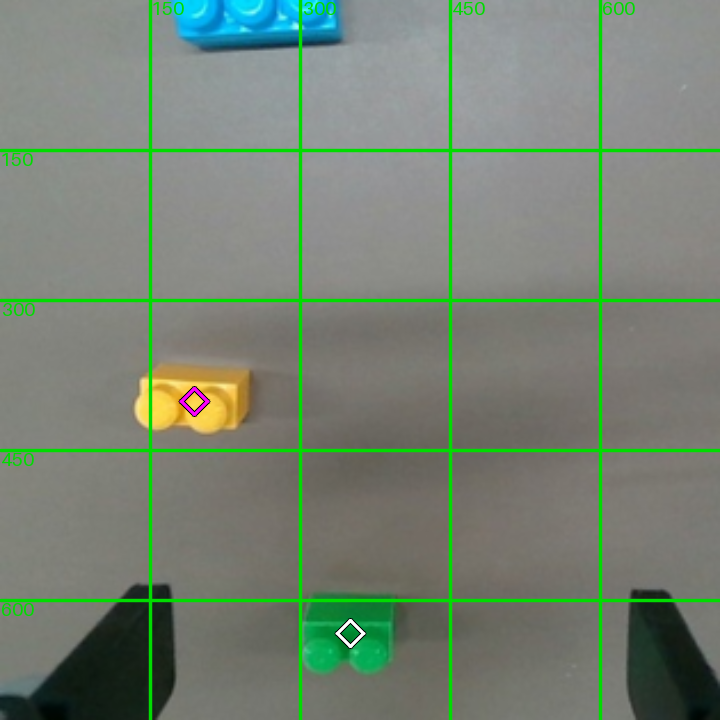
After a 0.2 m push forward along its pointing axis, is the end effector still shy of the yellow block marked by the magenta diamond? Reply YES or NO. YES
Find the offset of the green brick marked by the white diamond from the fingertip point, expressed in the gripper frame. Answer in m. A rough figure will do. Left 0.06 m, down 0.19 m, forward 0.35 m
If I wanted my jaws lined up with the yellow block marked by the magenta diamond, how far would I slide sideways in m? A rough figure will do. Left 0.15 m
